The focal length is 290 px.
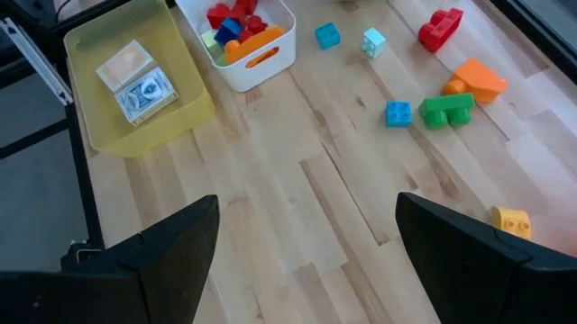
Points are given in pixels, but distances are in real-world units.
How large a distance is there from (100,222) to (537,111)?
66.7cm

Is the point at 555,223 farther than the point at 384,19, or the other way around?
the point at 384,19

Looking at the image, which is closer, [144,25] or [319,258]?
[319,258]

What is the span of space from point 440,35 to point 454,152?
179mm

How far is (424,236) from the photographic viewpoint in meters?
0.089

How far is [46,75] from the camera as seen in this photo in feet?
1.685

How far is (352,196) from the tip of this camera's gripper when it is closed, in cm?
31.3

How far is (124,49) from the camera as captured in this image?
1.750 ft

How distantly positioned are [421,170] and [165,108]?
419mm

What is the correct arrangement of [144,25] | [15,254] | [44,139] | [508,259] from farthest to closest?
[44,139] > [15,254] > [144,25] > [508,259]

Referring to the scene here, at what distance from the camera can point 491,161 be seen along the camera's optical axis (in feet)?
1.305

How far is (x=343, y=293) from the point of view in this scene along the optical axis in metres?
0.372

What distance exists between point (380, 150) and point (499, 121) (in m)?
0.171

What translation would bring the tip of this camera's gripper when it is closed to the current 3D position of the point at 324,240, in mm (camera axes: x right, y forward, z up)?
(40, 288, -91)

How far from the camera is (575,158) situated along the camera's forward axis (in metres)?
0.383

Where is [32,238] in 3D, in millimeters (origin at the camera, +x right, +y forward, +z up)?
(-1216, 1384, -380)

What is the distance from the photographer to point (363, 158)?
1.395 ft

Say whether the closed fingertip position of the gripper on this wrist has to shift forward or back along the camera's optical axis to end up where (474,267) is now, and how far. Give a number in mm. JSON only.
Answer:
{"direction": "back", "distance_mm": 40}

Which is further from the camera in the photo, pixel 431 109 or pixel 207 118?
pixel 207 118

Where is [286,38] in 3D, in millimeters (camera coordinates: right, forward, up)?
(-1, 425, 176)

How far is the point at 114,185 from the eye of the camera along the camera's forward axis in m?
0.470

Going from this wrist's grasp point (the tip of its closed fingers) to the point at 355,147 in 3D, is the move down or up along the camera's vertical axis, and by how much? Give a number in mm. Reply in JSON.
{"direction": "up", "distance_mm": 37}

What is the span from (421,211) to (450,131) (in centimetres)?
38.6

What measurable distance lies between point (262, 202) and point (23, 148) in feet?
5.918

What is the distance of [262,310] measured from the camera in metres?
0.379

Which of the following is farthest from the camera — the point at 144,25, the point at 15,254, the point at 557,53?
the point at 15,254

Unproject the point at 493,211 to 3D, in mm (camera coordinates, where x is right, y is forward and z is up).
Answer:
(267, 375, -67)
